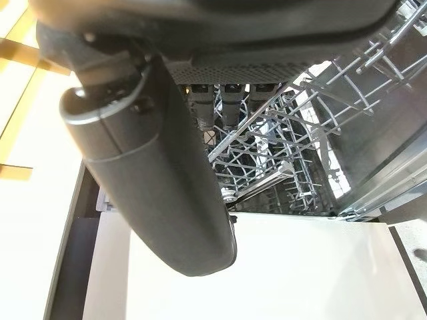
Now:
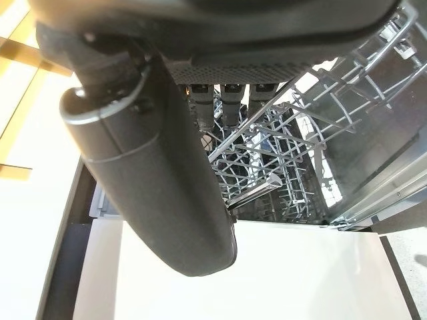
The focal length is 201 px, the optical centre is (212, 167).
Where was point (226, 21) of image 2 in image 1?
on the gripper
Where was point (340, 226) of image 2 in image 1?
[349, 217]
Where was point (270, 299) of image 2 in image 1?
[282, 292]
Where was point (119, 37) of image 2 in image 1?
on the gripper
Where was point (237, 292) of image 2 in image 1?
[249, 285]
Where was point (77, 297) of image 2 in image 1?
[87, 293]
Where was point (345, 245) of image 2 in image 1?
[355, 236]
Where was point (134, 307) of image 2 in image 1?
[146, 302]
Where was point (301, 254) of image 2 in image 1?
[312, 246]
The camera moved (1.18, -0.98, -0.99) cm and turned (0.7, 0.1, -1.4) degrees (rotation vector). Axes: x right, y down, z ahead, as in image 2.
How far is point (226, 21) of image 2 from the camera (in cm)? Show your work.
In image 1: it moves with the camera, so can't triangulate
Depth by eye ≈ 4.5 cm
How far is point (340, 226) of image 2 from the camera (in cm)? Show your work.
In image 1: (349, 217)
Lens distortion: small
Corrected for the turn = (349, 217) rotated by (-0.7, -0.1, 1.4) degrees = (348, 223)
Shift in x = 348 − 340 = 8 px, too small to triangulate
Depth by eye ≈ 48.8 cm
